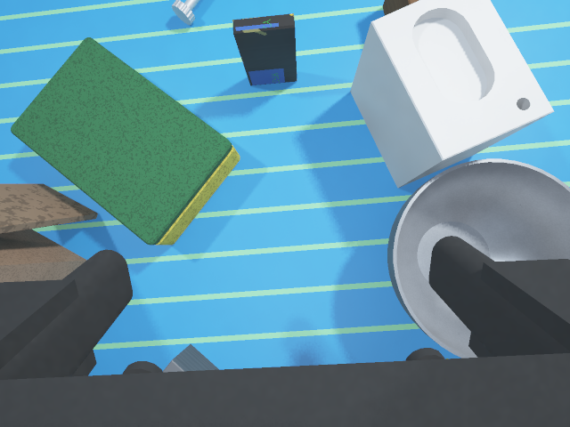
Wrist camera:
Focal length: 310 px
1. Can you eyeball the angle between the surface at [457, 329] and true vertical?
35 deg.
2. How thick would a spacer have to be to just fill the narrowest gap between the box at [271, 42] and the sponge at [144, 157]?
1.6 in.
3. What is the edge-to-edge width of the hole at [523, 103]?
0.2 in.
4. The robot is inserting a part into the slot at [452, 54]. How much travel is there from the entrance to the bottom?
0.2 in.
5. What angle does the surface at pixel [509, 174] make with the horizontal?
82 deg.
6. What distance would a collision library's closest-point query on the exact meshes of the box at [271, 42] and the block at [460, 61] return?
1.3 in.
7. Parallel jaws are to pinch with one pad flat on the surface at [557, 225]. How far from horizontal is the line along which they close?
16 deg.
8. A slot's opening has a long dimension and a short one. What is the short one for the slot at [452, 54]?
1.0 in.
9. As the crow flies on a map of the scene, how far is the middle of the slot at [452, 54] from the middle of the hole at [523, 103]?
1.4 in.
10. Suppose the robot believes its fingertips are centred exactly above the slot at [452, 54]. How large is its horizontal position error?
4.4 in.
